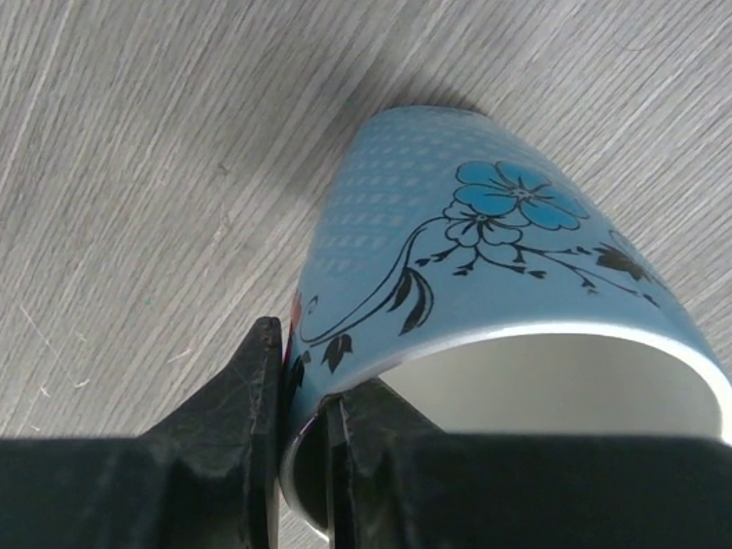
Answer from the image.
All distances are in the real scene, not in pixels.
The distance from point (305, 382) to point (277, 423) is 0.009 meters.
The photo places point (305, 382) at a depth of 0.109 meters.
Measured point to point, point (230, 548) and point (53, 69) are 0.165 meters apart.
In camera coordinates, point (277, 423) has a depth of 0.105 meters.
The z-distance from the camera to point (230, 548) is 0.063 meters.
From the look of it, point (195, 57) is 0.173 meters from the camera.
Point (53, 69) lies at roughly 0.174 meters from the camera.
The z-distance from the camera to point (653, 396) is 0.134 meters.
